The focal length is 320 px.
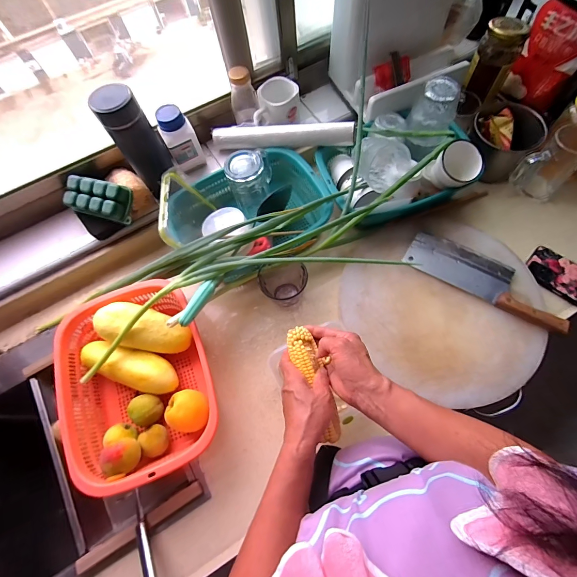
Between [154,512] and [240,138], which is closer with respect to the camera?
[154,512]

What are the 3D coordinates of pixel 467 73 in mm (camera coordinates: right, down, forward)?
(415, -497, 727)

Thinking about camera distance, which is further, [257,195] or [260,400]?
[257,195]

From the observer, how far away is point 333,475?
1.260 ft

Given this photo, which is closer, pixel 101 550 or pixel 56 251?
pixel 101 550

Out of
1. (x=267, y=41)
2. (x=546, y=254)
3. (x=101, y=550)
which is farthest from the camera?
(x=267, y=41)

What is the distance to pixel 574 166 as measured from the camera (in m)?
0.592

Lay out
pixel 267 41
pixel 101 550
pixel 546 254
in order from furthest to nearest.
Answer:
pixel 267 41, pixel 546 254, pixel 101 550

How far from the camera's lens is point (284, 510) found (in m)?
0.331

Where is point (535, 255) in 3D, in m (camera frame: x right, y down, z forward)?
(0.507, -0.067, 0.627)

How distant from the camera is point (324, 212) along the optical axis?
2.045ft

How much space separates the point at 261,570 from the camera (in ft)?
0.986

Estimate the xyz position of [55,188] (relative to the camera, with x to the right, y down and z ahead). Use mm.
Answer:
(-493, -211, 700)

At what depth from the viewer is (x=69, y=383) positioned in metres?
0.529

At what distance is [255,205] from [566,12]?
741 mm

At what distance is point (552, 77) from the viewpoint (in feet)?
2.258

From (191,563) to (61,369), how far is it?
36.9 cm

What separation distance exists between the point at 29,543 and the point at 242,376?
441mm

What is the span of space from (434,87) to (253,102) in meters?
0.354

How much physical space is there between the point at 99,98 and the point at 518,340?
31.72 inches

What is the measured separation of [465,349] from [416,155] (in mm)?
408

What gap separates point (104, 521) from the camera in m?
0.557

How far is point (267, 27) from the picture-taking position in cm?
68.5
